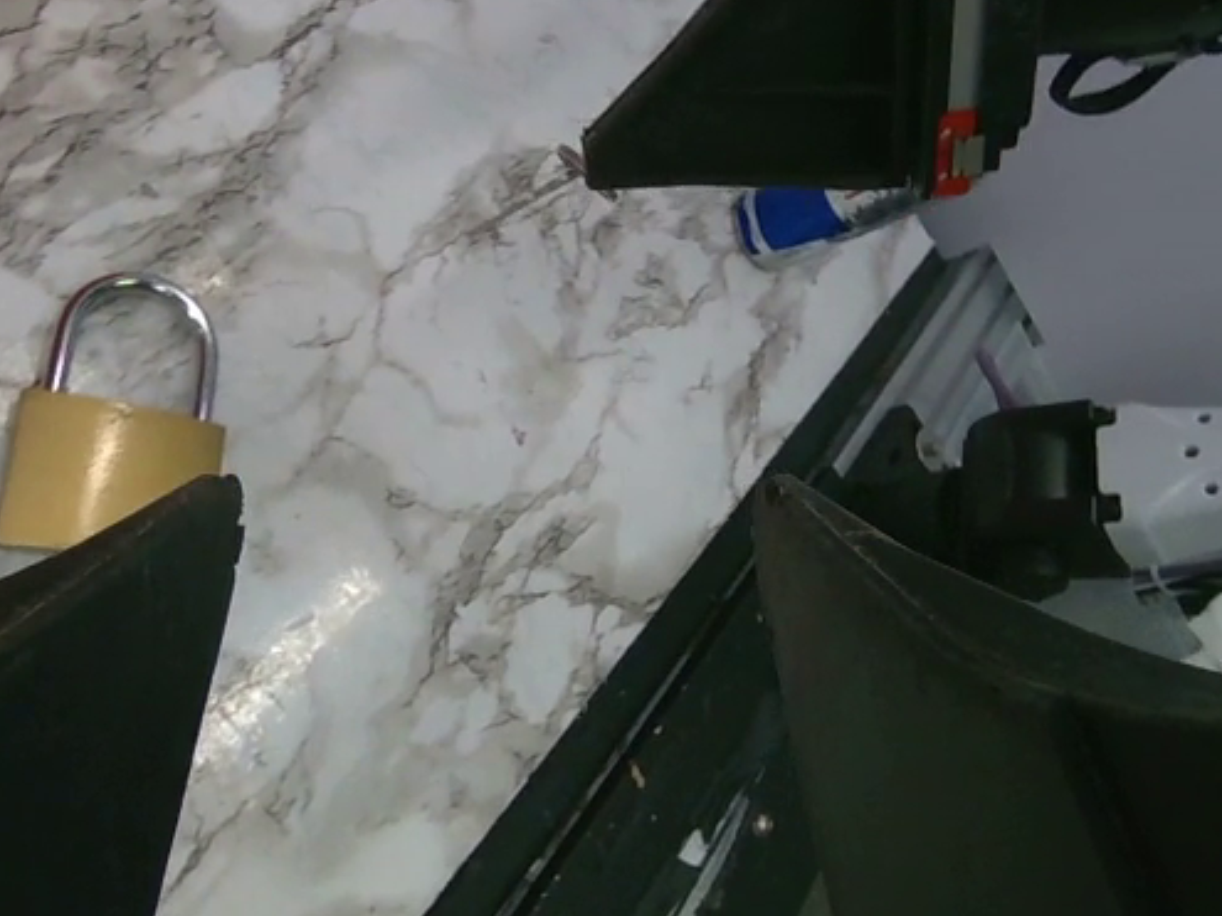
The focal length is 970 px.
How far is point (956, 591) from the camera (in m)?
0.10
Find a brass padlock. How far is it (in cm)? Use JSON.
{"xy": [92, 460], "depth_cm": 30.6}
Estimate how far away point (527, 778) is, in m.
0.39
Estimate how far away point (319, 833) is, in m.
0.34
